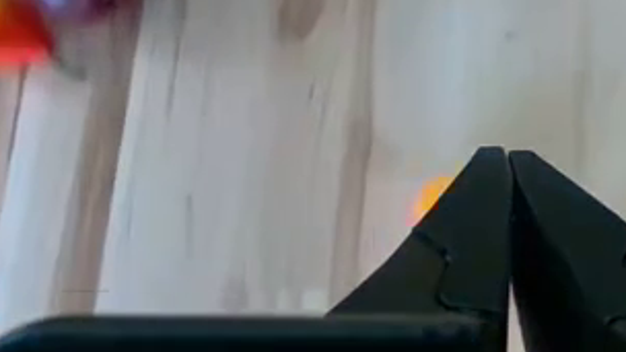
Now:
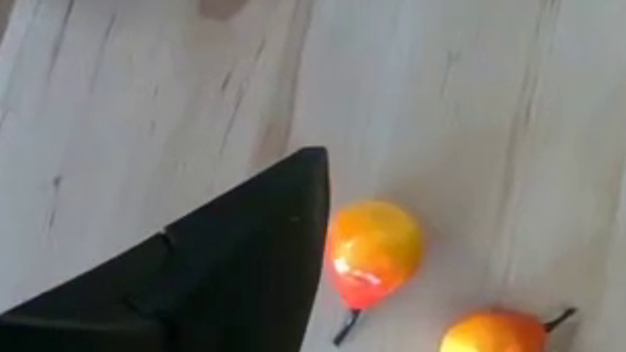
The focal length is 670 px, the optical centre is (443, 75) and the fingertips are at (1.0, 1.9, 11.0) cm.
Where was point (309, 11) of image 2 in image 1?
[373, 18]
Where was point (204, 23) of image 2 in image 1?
[285, 45]
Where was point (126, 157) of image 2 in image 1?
[241, 168]
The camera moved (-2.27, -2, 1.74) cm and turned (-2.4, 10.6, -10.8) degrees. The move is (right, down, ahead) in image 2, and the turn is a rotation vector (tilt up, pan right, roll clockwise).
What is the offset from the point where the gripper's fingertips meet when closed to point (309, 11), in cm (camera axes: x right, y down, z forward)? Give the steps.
Match in image 1: (373, 18)
Lens distortion: small
Without the rotation = (373, 18) rotated by (2.4, -10.6, 10.8) degrees = (259, -37)
Shift in x = 259 - 309 = -50 px
Pixels from centre = 259 - 443 = -184 px
Depth = (focal length * move right - pixels from centre * move ahead) / shift = (670 * (-2.27) - (-184) * 1.74) / (-50) = (-1520.9 - (-320.16)) / (-50) = -1200.74 / (-50) = 24.0 cm
Right of the camera = (x - centre x) * depth / focal length = (309 - 443) * 24.0 / 670 = -4.8 cm
Down from the camera = (y - centre y) * depth / focal length = (11 - 75) * 24.0 / 670 = -2.3 cm
Offset = (right, down, depth) - fingertips = (-4.8, -2.3, 24.0) - (1.0, 1.9, 11.0) = (-5.8, -4.2, 13.0) cm
Between the fingers? no
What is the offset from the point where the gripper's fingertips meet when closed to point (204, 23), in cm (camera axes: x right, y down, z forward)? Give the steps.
Match in image 1: (285, 45)
Lens distortion: small
Without the rotation = (285, 45) rotated by (2.4, -10.6, 10.8) degrees = (158, -29)
Shift in y = -29 - 23 = -52 px
Pixels from centre = -29 - 75 = -104 px
Depth = (focal length * move down - pixels from centre * move ahead) / shift = (670 * (-2) - (-104) * 1.74) / (-52) = (-1340 - (-180.96)) / (-52) = -1159.04 / (-52) = 22.3 cm
Right of the camera = (x - centre x) * depth / focal length = (204 - 443) * 22.3 / 670 = -8.0 cm
Down from the camera = (y - centre y) * depth / focal length = (23 - 75) * 22.3 / 670 = -1.7 cm
Offset = (right, down, depth) - fingertips = (-8.0, -1.7, 22.3) - (1.0, 1.9, 11.0) = (-9.0, -3.6, 11.3) cm
Between the fingers? no
